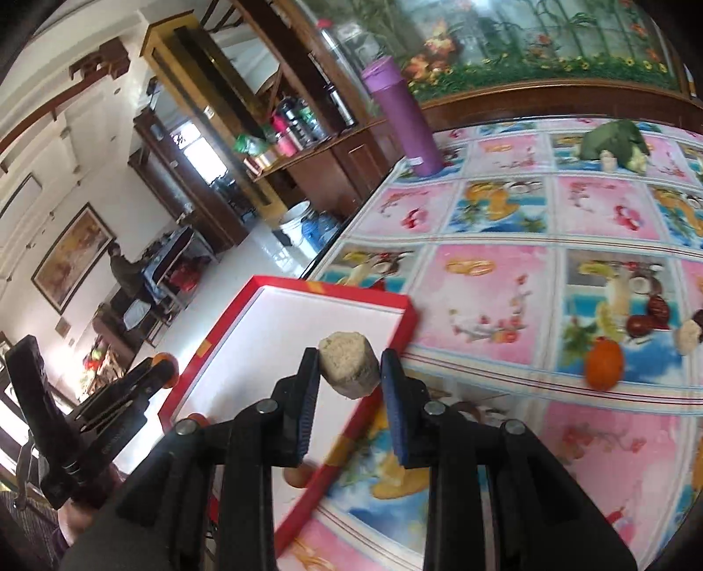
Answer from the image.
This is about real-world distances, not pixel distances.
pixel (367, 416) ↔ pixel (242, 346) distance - 8 in
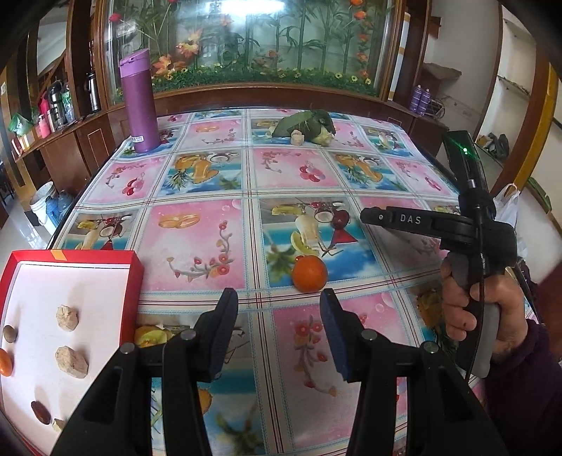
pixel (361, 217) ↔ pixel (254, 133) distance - 12 in
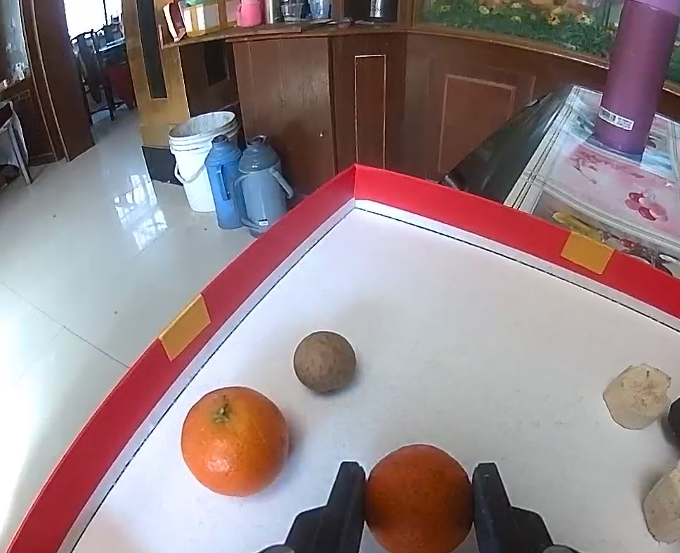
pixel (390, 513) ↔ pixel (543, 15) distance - 54 in
